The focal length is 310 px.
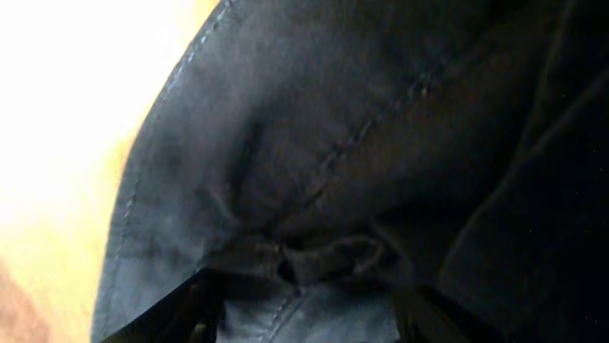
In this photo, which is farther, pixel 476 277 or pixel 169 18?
pixel 476 277

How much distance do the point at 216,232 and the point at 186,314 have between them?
24 mm

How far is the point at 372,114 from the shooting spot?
0.077 meters

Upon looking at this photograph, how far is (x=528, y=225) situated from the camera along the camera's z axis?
94 mm

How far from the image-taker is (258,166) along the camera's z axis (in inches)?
3.19

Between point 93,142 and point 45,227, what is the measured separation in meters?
0.027

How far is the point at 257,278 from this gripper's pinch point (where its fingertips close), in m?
0.015

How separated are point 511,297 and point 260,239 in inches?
3.46

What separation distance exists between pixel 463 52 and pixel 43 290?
0.412ft

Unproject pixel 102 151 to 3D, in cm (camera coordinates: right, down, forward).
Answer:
(-4.7, -0.5, 7.0)

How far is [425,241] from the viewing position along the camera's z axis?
3.67 inches

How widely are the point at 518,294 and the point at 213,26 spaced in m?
0.124

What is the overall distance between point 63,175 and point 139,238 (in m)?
0.025

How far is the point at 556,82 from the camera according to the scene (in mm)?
76

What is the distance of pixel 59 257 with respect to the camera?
0.080 meters

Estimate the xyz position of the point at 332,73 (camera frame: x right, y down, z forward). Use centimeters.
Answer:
(0.6, -2.3, 7.3)

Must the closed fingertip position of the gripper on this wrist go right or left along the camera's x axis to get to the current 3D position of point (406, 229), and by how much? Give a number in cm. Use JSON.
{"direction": "right", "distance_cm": 3.0}

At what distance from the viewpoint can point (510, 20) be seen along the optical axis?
0.234 ft

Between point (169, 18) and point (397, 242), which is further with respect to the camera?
point (397, 242)

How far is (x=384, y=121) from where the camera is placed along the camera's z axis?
0.078m

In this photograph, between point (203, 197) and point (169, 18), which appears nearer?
point (169, 18)

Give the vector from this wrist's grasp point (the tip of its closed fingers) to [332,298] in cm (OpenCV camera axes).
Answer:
(0.9, 0.6, 0.2)

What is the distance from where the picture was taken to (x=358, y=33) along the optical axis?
0.069 m

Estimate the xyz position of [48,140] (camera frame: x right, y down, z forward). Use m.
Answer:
(-0.055, -0.007, 0.065)
